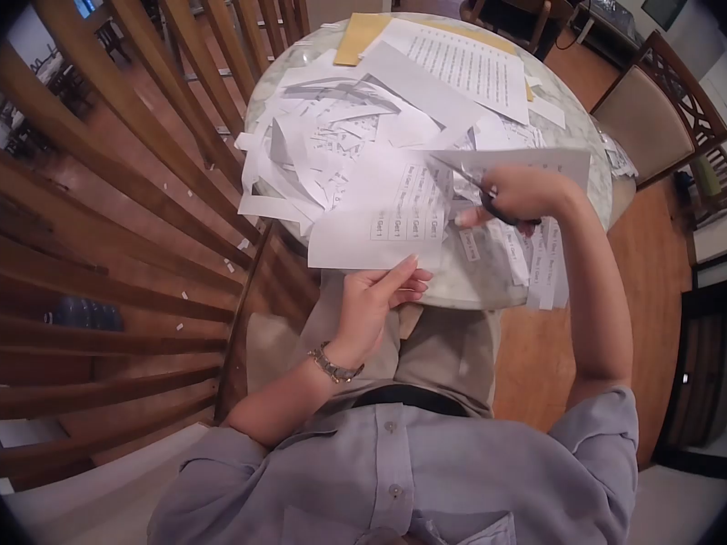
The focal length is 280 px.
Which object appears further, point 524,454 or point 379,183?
point 379,183

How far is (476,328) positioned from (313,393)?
0.264 m

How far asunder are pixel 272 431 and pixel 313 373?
0.087m

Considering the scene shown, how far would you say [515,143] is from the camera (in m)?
0.352

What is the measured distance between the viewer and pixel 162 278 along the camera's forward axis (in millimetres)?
1085

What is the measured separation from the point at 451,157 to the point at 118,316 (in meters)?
1.609

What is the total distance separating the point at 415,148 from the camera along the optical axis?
0.342m

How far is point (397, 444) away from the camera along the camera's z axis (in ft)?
0.758

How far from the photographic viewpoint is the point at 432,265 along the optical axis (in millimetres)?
258

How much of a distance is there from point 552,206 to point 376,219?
158mm

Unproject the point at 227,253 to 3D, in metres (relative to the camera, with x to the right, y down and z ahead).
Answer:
(-0.435, -0.060, 0.819)

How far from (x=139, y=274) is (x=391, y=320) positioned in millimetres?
1374

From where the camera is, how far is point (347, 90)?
1.201ft

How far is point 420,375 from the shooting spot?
16.20 inches

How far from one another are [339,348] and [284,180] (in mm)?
224

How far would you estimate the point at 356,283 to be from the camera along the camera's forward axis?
264mm

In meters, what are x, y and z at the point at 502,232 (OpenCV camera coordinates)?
(0.178, -0.051, 0.324)

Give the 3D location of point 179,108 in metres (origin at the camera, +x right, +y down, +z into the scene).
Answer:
(-0.386, -0.340, 0.414)

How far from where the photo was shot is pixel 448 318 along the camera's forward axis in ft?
1.366
